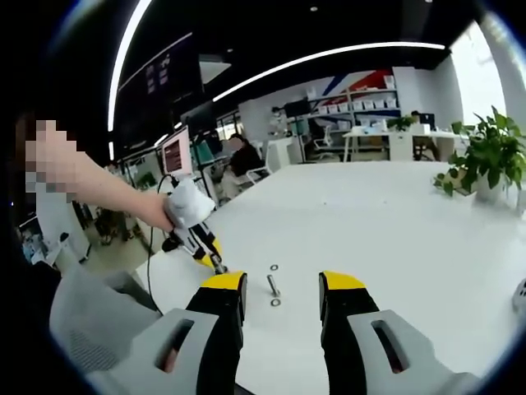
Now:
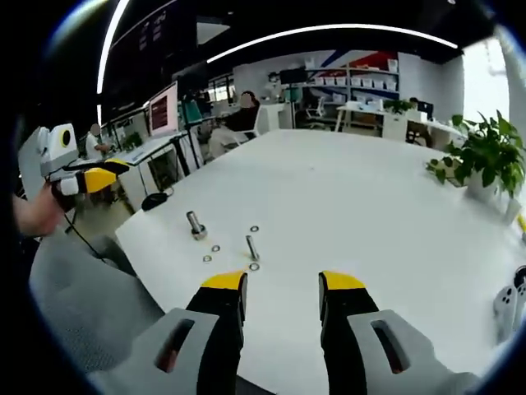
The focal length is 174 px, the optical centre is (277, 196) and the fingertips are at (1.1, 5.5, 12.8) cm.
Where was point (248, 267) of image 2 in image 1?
[270, 303]
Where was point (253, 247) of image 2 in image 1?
[274, 284]
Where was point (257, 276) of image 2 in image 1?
[278, 311]
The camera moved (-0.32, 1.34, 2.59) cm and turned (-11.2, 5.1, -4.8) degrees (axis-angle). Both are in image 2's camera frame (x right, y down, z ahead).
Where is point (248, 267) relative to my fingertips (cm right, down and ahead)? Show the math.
Same point in image 1: (270, 303)
Lens distortion: too large to triangulate
Depth ≈ 29.1 cm
Right of the camera ≈ -5.2 cm
Down from the camera ≈ 12.7 cm
Offset = (right, down, depth) - fingertips = (-5.2, 12.7, 29.1) - (1.1, 5.5, 12.8) = (-6.3, 7.2, 16.3) cm
Would the fingertips close on that exact spot? no
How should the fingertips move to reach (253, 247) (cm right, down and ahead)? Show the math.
Same point in image 1: (274, 284)
Lens distortion: small
Corrected for the turn = (274, 284) rotated by (11.2, -5.1, 4.8) degrees = (254, 244)
Shift in y = 244 - 247 = -3 px, too small to triangulate
Depth ≈ 28.8 cm
Right of the camera ≈ -4.1 cm
Down from the camera ≈ 8.7 cm
Offset = (right, down, depth) - fingertips = (-4.1, 8.7, 28.8) - (1.1, 5.5, 12.8) = (-5.2, 3.2, 16.0) cm
Would the fingertips close on that exact spot? no
